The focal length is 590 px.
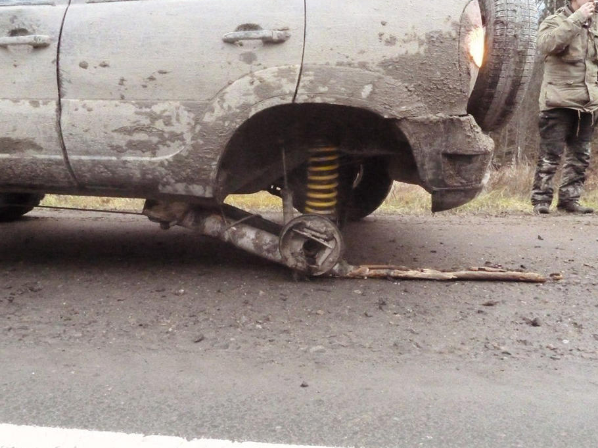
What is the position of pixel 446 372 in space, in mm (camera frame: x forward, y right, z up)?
(2389, 607, -610)

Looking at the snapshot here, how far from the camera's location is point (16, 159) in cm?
317

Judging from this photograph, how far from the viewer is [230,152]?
3202 millimetres

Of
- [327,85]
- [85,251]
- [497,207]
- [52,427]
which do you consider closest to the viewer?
[52,427]

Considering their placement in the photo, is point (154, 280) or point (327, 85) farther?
point (154, 280)

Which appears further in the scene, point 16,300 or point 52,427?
point 16,300

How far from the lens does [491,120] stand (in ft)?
10.8

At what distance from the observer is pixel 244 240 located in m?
3.40

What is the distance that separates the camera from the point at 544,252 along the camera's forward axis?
4.16 metres

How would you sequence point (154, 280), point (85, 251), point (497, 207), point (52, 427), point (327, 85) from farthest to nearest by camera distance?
1. point (497, 207)
2. point (85, 251)
3. point (154, 280)
4. point (327, 85)
5. point (52, 427)

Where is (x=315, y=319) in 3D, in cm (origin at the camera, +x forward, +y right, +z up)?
(295, 8, -48)

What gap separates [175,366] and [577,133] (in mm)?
5094

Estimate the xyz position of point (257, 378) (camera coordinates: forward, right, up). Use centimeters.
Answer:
(234, -16, -62)

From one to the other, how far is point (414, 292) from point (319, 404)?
1.37 meters

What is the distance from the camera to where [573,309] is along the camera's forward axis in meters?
3.05

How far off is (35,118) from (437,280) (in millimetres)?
2411

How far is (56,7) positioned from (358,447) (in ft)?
8.79

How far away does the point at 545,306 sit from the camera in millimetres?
3098

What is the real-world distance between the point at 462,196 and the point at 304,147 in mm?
924

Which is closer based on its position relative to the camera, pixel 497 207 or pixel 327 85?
pixel 327 85

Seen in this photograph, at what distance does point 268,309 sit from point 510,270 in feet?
5.38

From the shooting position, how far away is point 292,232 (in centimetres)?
331

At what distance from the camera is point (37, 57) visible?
309 cm
